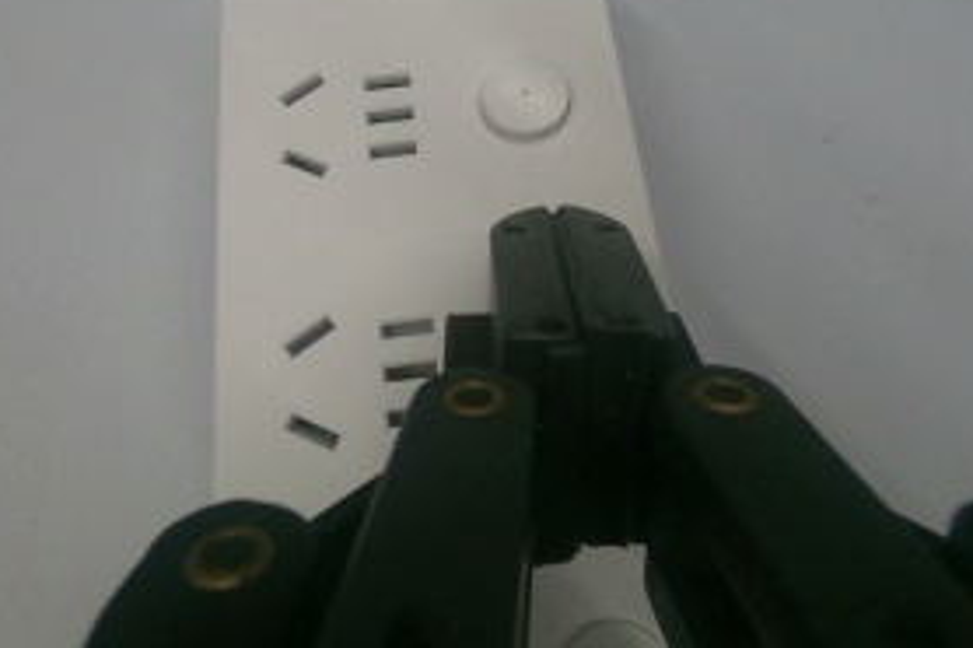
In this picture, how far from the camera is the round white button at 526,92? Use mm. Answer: 122 mm
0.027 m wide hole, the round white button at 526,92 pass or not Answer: yes
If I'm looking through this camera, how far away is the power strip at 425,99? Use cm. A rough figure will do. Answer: 12 cm
